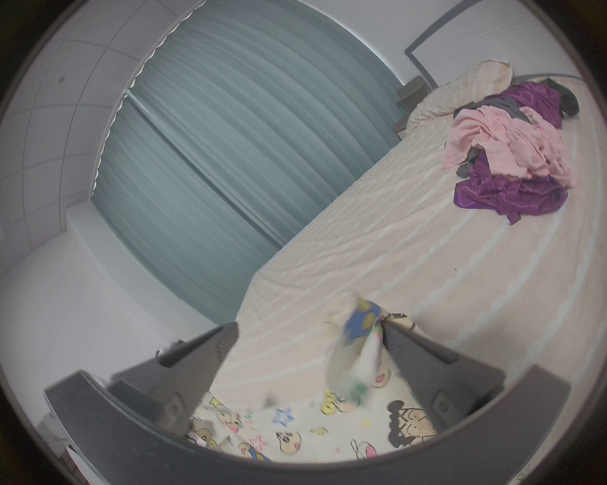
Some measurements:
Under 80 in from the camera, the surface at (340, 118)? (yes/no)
yes
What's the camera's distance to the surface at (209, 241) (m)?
approx. 1.499 m
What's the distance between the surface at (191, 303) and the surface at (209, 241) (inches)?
approx. 40.2 in
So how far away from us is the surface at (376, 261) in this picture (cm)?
approx. 35.9 cm
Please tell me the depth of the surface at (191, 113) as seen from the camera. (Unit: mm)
approx. 993 mm
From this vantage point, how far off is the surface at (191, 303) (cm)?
approx. 182.0 cm
